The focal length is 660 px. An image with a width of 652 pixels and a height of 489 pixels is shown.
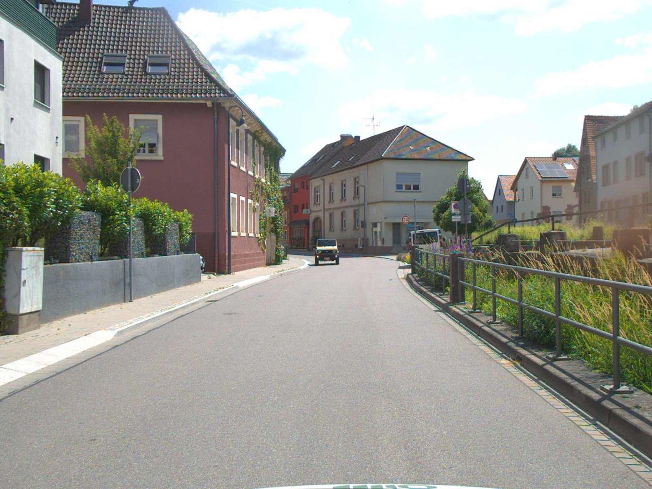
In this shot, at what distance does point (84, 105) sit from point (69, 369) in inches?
897

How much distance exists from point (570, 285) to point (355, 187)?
60.3 meters

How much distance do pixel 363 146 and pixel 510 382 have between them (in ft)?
222

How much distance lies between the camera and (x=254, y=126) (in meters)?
34.9

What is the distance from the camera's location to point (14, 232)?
10254 millimetres

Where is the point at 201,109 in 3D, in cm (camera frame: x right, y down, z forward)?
(-545, -565, 2900)

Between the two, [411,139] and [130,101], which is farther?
[411,139]

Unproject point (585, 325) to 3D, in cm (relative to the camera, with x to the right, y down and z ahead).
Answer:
(290, 87, 727)

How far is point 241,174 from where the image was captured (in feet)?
106

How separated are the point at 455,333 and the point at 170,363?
4.96 metres

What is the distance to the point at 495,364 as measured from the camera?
8166 mm

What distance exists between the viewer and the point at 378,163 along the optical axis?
6342 cm

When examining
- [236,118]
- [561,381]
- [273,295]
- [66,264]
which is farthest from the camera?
[236,118]

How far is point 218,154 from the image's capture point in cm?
2907

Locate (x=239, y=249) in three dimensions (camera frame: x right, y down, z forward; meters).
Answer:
(-4.16, 0.23, 31.93)

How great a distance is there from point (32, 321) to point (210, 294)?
7.79 metres

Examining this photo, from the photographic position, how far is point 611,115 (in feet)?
208

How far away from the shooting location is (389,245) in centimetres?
6267

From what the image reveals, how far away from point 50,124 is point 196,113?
7.56m

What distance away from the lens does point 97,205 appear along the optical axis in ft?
48.0

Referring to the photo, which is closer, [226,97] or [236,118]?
[226,97]

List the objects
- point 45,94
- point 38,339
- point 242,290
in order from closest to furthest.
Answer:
point 38,339 < point 242,290 < point 45,94

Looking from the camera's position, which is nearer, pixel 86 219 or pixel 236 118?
pixel 86 219
